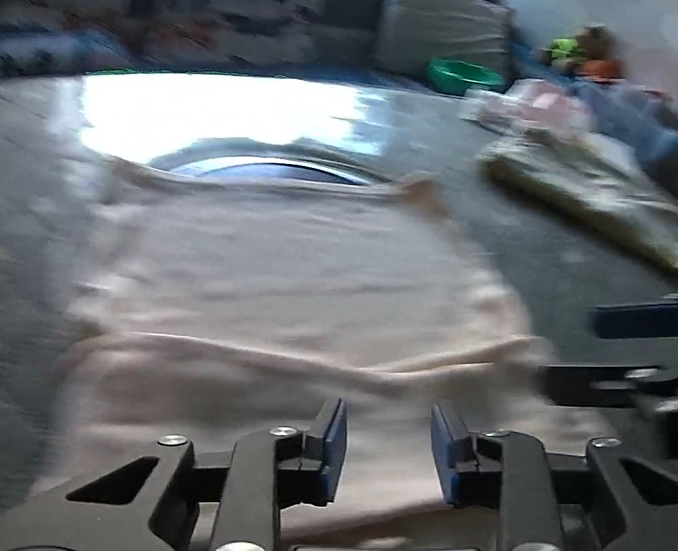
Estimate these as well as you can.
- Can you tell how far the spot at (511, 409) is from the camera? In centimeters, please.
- approximately 26.2 centimeters
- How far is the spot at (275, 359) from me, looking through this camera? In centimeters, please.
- approximately 24.3 centimeters
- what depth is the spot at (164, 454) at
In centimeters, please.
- approximately 9.0 centimeters
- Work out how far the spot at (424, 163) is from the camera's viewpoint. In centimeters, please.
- approximately 51.8 centimeters
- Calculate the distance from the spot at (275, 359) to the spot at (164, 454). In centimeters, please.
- approximately 15.3 centimeters
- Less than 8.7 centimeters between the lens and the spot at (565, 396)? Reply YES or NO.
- NO
